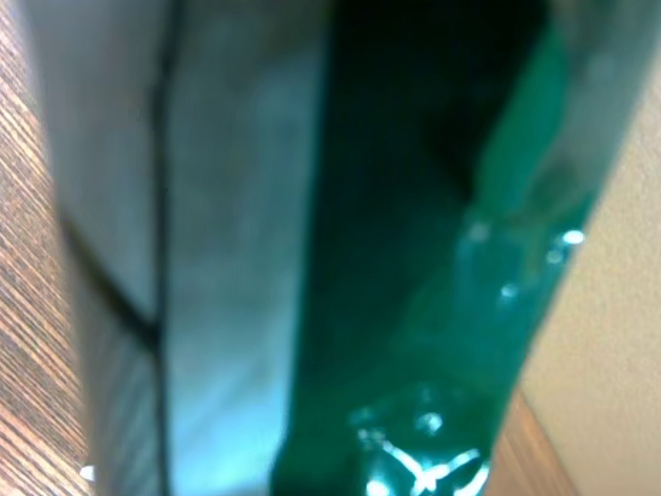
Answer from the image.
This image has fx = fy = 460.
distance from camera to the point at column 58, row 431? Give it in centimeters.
14.8 centimeters.
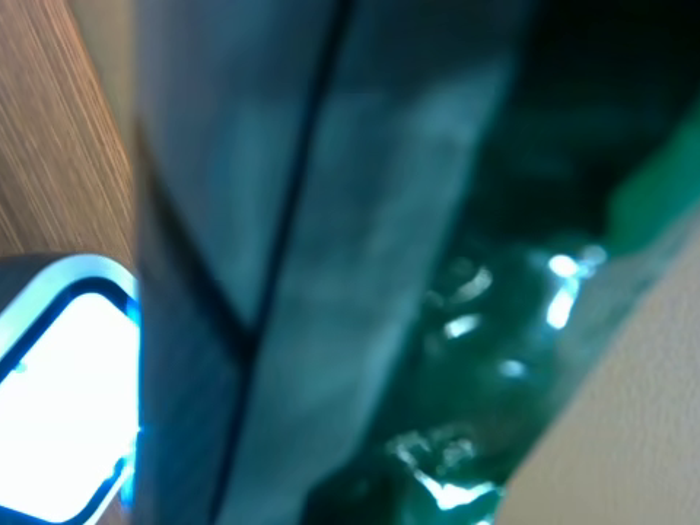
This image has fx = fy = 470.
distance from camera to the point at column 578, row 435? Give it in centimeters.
31.2 centimeters.
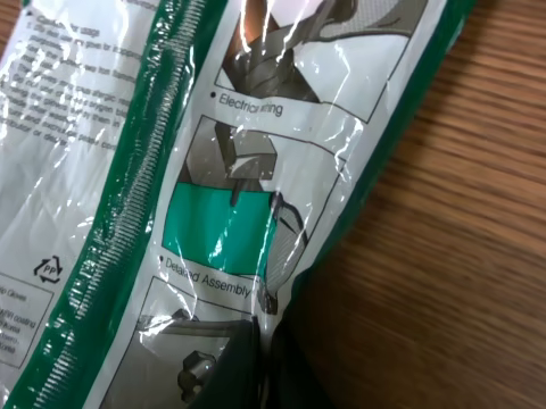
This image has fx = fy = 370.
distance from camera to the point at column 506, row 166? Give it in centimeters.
8.7 centimeters.
